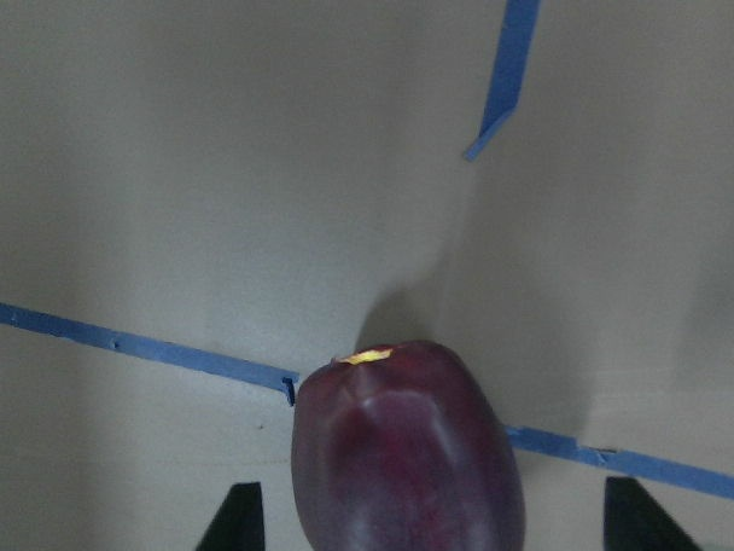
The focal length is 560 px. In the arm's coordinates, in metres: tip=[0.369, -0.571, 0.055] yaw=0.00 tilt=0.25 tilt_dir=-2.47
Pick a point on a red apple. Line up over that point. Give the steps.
Red apple: pixel (406, 480)
Where the gripper would land: (431, 496)
Gap right in the image: about -0.007 m
Gap up in the image: about 0.006 m
Image right, in the arm's axes = (cos(yaw), sin(yaw)) = (cos(0.00), sin(0.00)) = (1.000, 0.000)
Image up, in the arm's axes = (-sin(yaw), cos(yaw)) = (0.000, 1.000)
Move = gap right * image right + gap up * image up = -0.007 * (1.000, 0.000) + 0.006 * (0.000, 1.000) = (-0.007, 0.006) m
New position = tip + move = (0.369, -0.571) + (-0.007, 0.006) = (0.362, -0.565) m
Distance to move = sqrt((-0.007)^2 + 0.006^2) = 0.009 m
Lined up to begin with (within 0.02 m)? 0.009 < 0.02, so yes
